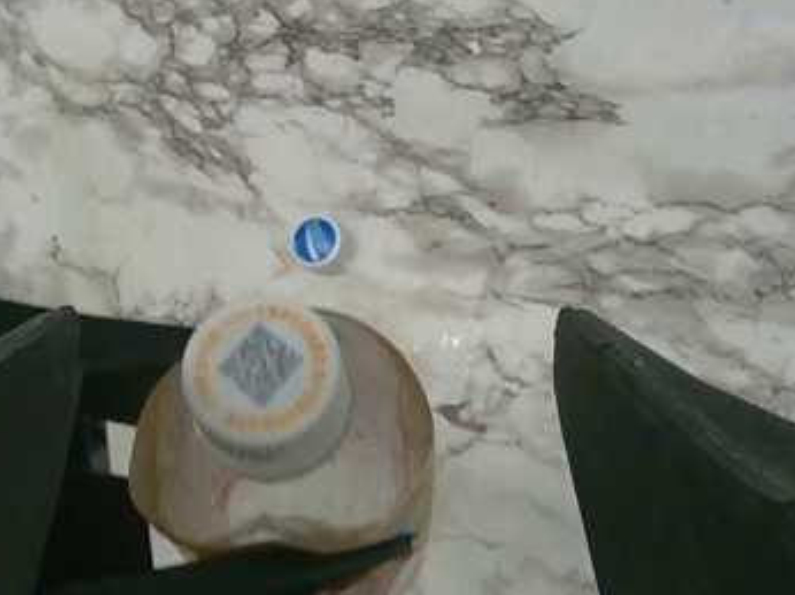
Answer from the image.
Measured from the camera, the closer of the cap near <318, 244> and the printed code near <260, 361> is the printed code.
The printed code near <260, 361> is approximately 11 mm in width.
